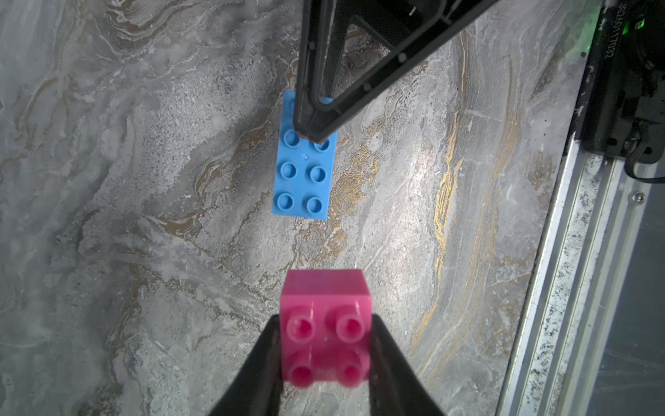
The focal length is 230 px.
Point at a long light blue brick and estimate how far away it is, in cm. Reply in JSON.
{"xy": [304, 176], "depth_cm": 12.7}
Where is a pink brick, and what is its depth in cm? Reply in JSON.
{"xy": [325, 317], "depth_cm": 8.0}
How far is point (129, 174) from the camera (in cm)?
19.6
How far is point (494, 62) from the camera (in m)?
0.205
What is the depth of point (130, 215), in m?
0.199
